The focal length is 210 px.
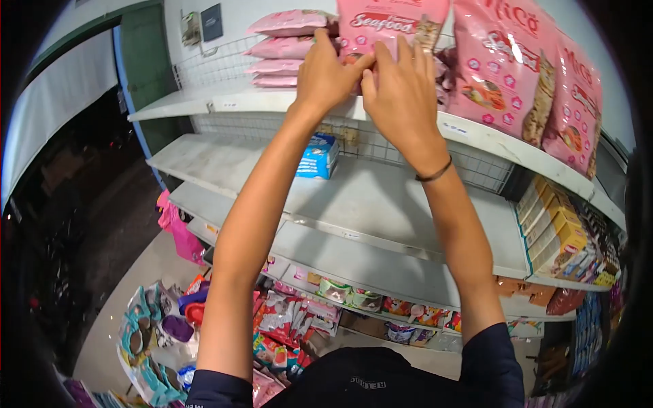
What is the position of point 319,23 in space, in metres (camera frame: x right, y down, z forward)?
(-0.005, -0.334, 0.289)

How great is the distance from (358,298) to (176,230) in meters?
1.763

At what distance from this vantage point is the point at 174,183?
1.199 metres

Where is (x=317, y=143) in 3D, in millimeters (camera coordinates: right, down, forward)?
(-15, -169, 608)

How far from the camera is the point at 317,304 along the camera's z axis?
4.010 feet

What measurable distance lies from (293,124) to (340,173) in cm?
44.6

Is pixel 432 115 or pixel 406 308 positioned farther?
pixel 406 308

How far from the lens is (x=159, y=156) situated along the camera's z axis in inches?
32.81

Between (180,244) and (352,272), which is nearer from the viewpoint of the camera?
(352,272)

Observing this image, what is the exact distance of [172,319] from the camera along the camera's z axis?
803mm

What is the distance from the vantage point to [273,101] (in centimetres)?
33.8

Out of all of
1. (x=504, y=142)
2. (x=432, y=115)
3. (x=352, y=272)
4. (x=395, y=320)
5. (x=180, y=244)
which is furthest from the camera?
(x=180, y=244)

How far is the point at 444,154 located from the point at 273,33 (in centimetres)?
42.9

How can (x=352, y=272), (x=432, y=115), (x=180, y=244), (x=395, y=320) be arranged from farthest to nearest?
(x=180, y=244) → (x=395, y=320) → (x=352, y=272) → (x=432, y=115)

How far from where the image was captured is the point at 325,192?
593 millimetres

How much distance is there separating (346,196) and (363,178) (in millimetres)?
100

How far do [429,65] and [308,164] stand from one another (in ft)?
1.490

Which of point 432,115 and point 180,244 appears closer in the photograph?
point 432,115

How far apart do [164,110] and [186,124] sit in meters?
0.789

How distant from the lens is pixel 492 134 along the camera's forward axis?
225mm

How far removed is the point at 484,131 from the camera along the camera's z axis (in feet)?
0.749

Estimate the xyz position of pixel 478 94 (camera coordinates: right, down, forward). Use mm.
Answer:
(208, -141, 193)

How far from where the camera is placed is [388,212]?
20.46 inches
